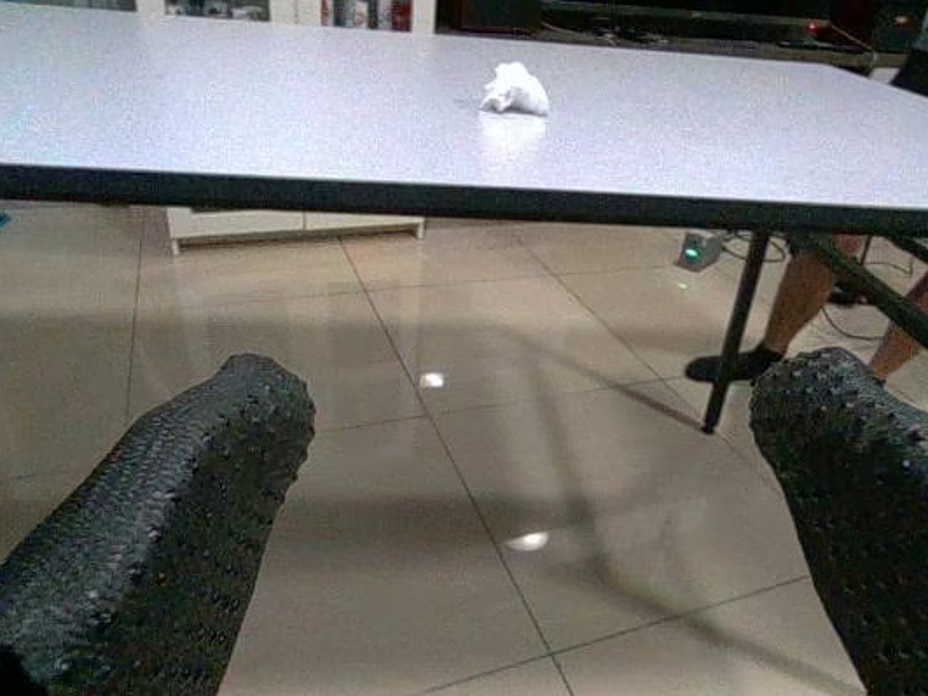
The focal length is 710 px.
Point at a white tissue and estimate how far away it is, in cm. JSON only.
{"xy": [514, 90], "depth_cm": 58.1}
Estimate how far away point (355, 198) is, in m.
0.439
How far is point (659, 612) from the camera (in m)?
0.898
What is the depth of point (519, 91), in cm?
58.4
